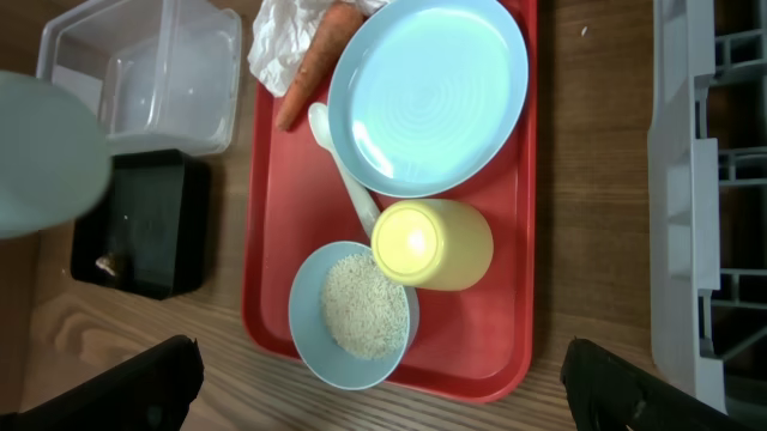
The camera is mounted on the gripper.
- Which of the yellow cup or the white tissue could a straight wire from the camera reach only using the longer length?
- the white tissue
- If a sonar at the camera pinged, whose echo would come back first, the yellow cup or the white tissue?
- the yellow cup
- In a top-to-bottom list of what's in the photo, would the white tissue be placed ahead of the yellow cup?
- yes
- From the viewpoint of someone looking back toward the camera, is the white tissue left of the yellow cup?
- no
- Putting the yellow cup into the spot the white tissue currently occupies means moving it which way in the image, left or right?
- left
